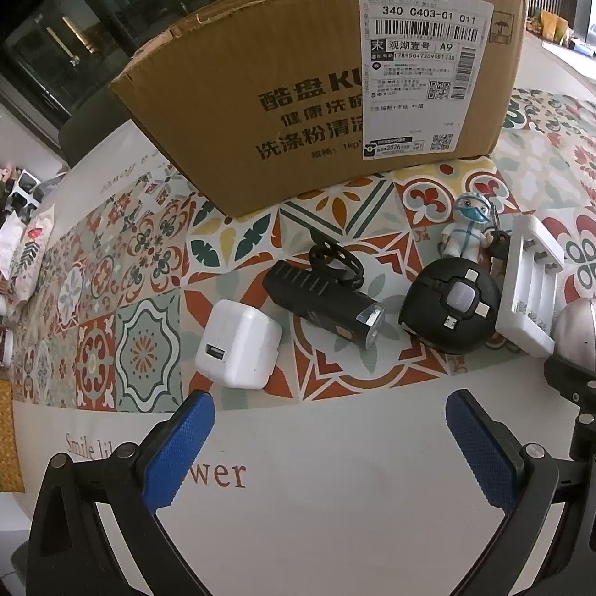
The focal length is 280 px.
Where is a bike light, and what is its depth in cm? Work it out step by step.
Pixel: (324, 305)
Edges: (292, 264), (383, 318)
Apparent size = √((383 - 292)² + (318 - 264)²) = 106 px
True size ≈ 6.1 cm
Depth = focal length · true size / apparent size = 280 · 6.1 / 106 = 16.1 cm
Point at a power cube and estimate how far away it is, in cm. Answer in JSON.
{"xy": [240, 344], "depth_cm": 13.6}
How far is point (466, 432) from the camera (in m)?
0.09
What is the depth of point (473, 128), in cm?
15.4
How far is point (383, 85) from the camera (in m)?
0.12
